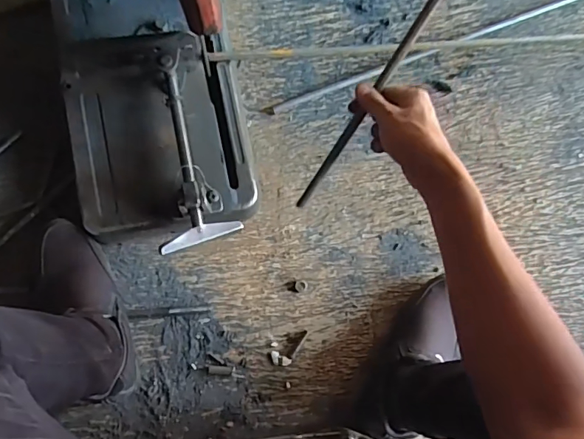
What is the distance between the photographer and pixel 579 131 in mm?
811

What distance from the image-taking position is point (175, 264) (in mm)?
710

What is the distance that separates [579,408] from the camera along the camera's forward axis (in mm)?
303

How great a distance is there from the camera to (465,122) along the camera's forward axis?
0.796 metres

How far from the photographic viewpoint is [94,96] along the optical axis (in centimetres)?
68.1

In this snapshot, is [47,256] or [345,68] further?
[345,68]

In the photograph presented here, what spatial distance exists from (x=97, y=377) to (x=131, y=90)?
0.409 meters

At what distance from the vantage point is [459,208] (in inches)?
15.74

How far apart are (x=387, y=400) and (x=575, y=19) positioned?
29.70 inches

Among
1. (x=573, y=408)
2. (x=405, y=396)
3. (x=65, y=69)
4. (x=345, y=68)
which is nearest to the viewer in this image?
(x=573, y=408)

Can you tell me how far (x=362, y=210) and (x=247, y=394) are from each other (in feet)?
1.134

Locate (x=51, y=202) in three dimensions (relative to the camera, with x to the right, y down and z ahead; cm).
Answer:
(-37.4, -2.5, 71.3)

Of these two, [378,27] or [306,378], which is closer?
[306,378]

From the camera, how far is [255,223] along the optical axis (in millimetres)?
736

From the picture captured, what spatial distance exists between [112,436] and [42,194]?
1.255 feet

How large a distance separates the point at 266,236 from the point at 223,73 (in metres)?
0.256

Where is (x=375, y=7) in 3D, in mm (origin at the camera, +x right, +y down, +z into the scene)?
(146, -367, 828)

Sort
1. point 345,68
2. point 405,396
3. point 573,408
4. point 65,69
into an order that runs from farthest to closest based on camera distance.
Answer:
point 345,68, point 65,69, point 405,396, point 573,408

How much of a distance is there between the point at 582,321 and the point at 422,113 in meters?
0.541

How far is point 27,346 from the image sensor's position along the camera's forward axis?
1.141ft

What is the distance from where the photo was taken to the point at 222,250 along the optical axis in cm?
72.0

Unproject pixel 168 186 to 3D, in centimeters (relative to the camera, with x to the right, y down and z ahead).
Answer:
(-17.4, -4.5, 64.8)

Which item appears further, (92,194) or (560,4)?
(560,4)
